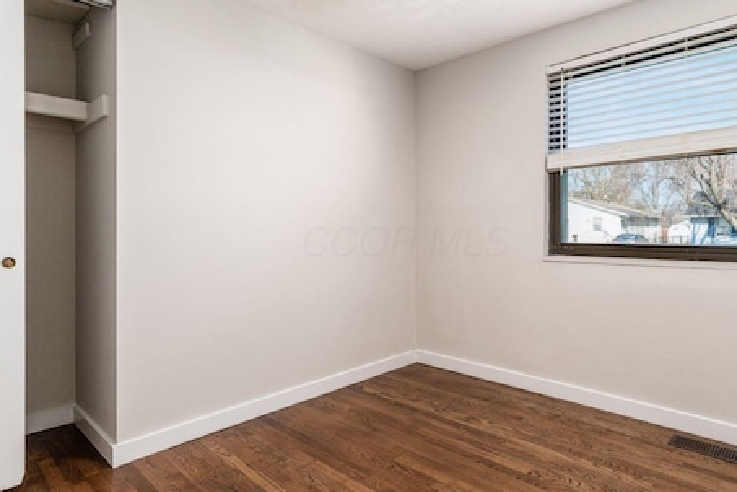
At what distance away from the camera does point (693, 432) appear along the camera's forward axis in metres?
2.57

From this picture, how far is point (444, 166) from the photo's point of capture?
12.9ft

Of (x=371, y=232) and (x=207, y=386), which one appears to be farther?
(x=371, y=232)

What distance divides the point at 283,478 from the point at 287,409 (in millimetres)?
878

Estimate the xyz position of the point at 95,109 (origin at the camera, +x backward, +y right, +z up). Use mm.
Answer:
(-2688, -1512, 762)

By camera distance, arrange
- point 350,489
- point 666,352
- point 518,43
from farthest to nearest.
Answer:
point 518,43
point 666,352
point 350,489

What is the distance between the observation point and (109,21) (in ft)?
8.45

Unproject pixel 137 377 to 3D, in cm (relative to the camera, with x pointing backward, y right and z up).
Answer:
(-260, -123, -71)

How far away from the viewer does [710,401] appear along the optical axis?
8.28 ft

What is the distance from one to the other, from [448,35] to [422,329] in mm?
2479

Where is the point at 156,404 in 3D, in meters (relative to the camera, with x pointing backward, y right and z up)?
(-2.67, -1.16, -0.88)

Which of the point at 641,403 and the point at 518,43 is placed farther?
the point at 518,43

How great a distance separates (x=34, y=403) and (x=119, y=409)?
2.90 feet

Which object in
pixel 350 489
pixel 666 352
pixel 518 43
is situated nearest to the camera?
pixel 350 489

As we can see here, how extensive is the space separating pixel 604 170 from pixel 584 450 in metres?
1.80

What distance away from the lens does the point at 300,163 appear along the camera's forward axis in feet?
10.8

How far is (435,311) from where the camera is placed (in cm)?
406

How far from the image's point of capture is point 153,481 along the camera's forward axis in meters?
2.35

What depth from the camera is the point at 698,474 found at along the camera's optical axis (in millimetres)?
2154

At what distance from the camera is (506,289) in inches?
139

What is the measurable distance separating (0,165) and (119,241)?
0.58 m

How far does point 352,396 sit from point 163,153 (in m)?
2.05
